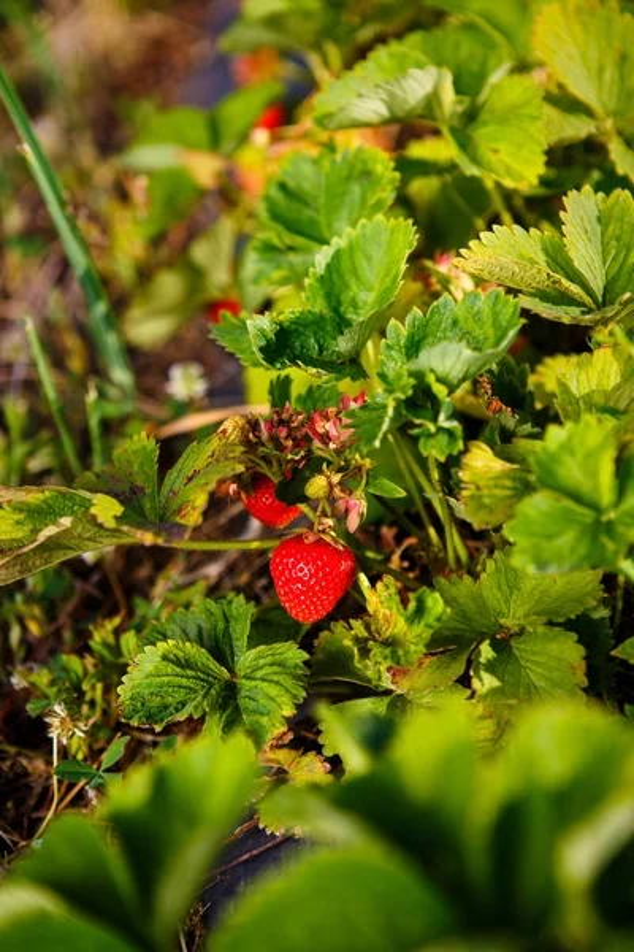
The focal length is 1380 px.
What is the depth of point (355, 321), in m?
0.499
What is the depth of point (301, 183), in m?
0.593
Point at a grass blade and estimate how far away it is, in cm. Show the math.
Position in the image: (53, 395)
Edges: (27, 318), (78, 475)
Size in pixels = √((78 − 27)² + (475 − 318)²) = 165 px
Physical size ≈ 7.4 cm
Distance from the camera = focal length × physical size ÷ size in pixels = 1380 × 7.4 ÷ 165 = 61.9 cm
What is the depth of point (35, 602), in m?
0.635
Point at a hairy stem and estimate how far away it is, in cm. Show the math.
Position in the image: (221, 545)
Edges: (159, 545), (278, 545)
Size in pixels = 278 − 159 = 119 px
Physical size ≈ 4.1 cm
Distance from the camera = focal length × physical size ÷ size in pixels = 1380 × 4.1 ÷ 119 = 47.5 cm
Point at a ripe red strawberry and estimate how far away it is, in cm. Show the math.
Position in the image: (311, 576)
Edges: (301, 621), (319, 538)
Size in pixels = √((319 − 301)² + (621 − 538)²) = 85 px
Physical size ≈ 2.9 cm
Distance from the camera = focal length × physical size ÷ size in pixels = 1380 × 2.9 ÷ 85 = 47.1 cm
